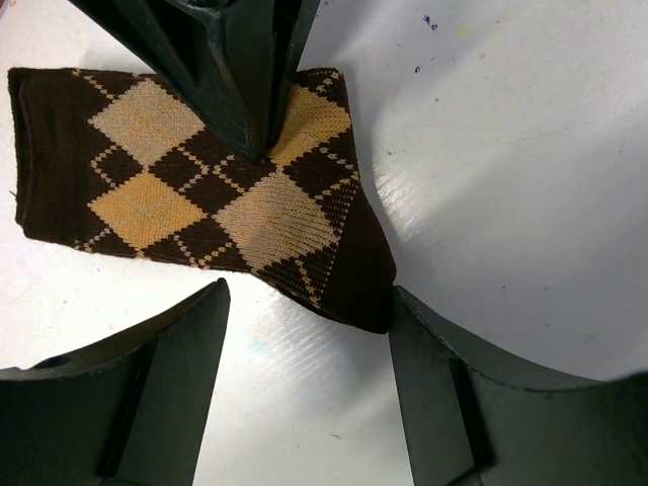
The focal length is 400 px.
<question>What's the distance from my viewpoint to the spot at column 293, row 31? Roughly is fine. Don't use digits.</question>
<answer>Eleven centimetres</answer>
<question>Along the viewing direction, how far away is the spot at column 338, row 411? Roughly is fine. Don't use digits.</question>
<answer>Seventeen centimetres</answer>
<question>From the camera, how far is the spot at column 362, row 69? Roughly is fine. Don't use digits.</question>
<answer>Fifteen centimetres</answer>
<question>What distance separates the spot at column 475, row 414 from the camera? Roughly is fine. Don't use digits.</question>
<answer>Six centimetres</answer>
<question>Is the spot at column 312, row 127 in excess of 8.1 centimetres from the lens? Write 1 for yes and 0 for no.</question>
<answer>1</answer>
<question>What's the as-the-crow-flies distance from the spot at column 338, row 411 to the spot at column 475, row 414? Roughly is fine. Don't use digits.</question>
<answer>Eleven centimetres</answer>
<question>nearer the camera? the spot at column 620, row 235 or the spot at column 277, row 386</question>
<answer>The spot at column 620, row 235</answer>
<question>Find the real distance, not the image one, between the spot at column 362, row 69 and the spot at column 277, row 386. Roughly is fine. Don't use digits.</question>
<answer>Fourteen centimetres</answer>
